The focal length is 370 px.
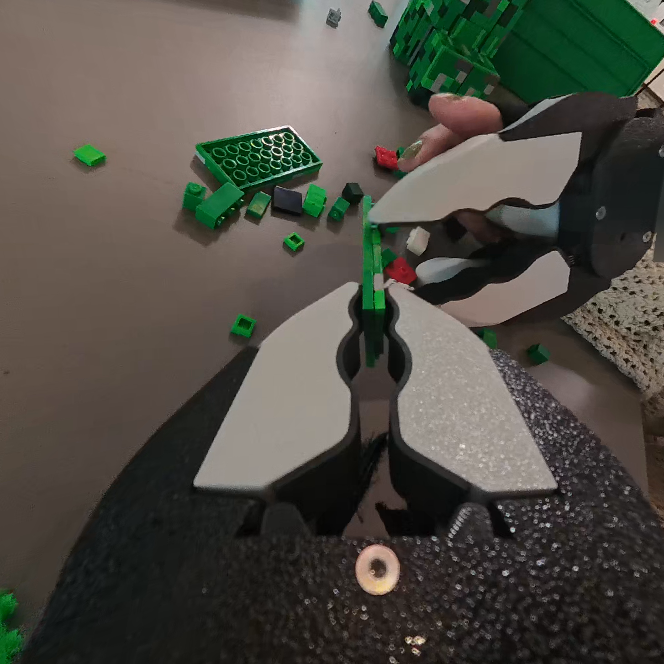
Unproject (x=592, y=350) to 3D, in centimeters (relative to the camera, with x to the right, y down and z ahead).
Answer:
(19.7, 1.3, 25.6)

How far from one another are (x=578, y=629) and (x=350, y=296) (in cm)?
9.0

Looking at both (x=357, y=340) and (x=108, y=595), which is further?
(x=357, y=340)

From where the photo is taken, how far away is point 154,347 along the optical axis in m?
0.147

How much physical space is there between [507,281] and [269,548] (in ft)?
0.453

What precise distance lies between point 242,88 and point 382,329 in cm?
20.4

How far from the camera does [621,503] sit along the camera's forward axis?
5.8 centimetres

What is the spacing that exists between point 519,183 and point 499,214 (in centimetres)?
5.3

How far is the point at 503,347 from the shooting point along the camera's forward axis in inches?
8.68

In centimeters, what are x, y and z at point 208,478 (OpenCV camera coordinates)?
(-2.1, 2.5, 6.9)

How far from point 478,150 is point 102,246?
150mm

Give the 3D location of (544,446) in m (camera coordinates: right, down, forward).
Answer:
(0.041, 0.022, 0.067)

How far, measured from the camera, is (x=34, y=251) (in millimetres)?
147

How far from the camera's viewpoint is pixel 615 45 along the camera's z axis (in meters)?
0.361

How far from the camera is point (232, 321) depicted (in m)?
0.163

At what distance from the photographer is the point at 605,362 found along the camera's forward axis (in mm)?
256

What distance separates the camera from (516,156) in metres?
0.128

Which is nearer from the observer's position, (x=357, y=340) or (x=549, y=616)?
(x=549, y=616)

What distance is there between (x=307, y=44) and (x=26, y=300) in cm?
27.8

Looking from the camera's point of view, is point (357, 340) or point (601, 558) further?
point (357, 340)

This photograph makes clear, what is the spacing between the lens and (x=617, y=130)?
13.6cm
